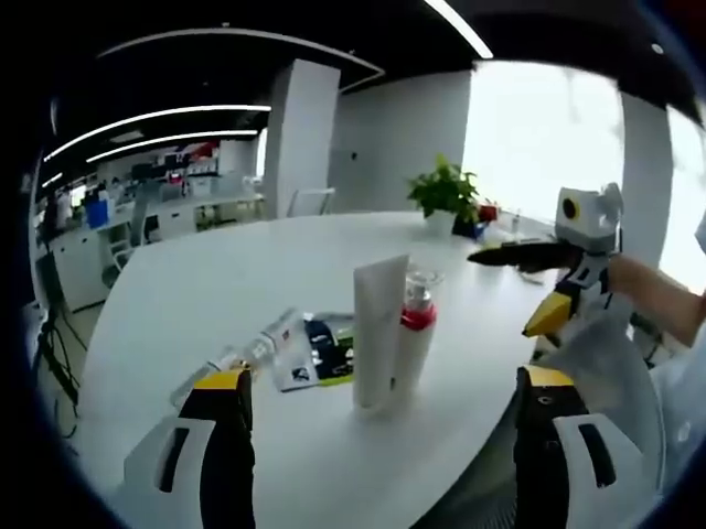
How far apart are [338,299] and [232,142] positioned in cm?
588.6

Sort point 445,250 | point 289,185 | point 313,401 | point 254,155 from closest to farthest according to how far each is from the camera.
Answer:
point 313,401
point 445,250
point 289,185
point 254,155

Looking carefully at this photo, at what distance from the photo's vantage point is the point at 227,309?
379mm

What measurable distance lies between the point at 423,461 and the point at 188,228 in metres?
2.416

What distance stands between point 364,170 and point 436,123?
120.4 cm

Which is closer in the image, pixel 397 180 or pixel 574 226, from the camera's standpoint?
pixel 574 226

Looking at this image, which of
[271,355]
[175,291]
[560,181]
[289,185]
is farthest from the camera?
[289,185]

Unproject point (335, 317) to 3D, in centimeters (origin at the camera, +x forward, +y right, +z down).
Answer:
(40.0, -7.0, 8.1)

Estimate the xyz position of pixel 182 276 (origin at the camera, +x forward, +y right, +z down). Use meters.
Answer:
(0.464, -0.515, 0.011)

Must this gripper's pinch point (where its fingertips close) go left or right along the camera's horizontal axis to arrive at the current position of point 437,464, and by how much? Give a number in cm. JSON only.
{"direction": "right", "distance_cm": 6.6}

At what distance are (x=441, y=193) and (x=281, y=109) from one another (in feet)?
7.632

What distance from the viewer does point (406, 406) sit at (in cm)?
24.8

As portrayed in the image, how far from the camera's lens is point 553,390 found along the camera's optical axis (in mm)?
67

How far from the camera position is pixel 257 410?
211 mm

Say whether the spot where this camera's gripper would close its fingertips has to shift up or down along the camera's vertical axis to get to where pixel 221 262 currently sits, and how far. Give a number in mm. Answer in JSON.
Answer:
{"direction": "up", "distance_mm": 76}

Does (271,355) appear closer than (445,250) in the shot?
Yes

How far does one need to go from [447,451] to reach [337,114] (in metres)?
3.997

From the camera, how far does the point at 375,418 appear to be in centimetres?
22.9

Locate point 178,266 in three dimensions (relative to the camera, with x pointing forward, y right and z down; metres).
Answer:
(0.508, -0.587, -0.017)

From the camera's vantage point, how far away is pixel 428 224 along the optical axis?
1.054m

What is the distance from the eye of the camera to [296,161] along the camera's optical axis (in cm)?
242.9

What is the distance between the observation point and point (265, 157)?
8.177 ft

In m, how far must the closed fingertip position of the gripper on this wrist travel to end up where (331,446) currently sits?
0.151

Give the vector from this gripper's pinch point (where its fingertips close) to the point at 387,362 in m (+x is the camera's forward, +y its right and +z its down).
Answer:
(0.072, 0.013, 0.029)

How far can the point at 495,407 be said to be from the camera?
0.788 ft

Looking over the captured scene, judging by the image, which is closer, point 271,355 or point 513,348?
point 271,355

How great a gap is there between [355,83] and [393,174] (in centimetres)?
166.0
